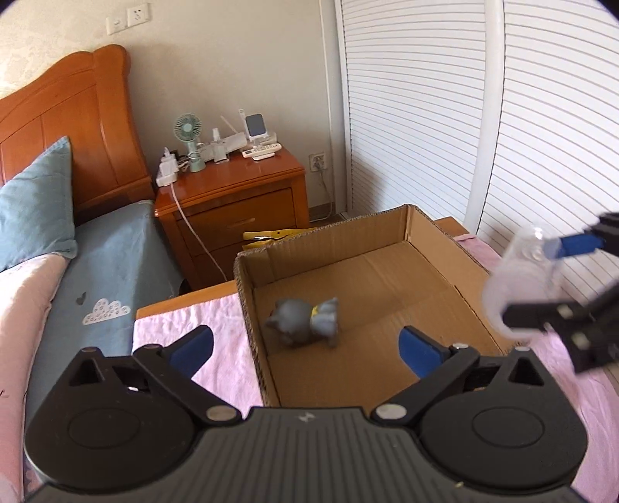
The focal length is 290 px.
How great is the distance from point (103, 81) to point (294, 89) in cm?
75.4

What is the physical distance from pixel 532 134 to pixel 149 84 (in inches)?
46.36

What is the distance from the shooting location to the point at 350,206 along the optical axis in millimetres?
1423

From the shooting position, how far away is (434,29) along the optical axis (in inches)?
19.49

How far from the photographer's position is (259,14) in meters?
0.799

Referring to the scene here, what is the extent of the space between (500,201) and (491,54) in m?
0.325

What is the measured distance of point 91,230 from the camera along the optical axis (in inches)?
29.61

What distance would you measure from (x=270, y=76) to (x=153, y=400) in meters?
1.204

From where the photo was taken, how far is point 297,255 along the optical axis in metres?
0.367

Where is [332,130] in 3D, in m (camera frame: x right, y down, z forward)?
(0.124, -0.582, 1.202)

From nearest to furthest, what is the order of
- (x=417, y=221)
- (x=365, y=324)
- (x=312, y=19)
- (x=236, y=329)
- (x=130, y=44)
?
(x=365, y=324) → (x=236, y=329) → (x=417, y=221) → (x=130, y=44) → (x=312, y=19)

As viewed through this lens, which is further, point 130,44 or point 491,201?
point 130,44

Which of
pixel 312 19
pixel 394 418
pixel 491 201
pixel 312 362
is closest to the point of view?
pixel 394 418

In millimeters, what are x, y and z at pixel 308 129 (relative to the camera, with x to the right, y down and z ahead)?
(12, -571, 1178)

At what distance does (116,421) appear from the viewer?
0.047m

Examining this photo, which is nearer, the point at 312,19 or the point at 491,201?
the point at 491,201

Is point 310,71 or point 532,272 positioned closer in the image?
point 532,272

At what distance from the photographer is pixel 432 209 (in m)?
0.834

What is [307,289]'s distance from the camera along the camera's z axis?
36.3 cm

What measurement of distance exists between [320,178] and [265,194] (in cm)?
55.6

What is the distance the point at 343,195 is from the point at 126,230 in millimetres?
1025

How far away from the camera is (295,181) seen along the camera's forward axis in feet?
2.850

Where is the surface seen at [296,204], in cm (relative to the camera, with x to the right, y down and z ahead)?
(-2.8, -18.1, 93.0)
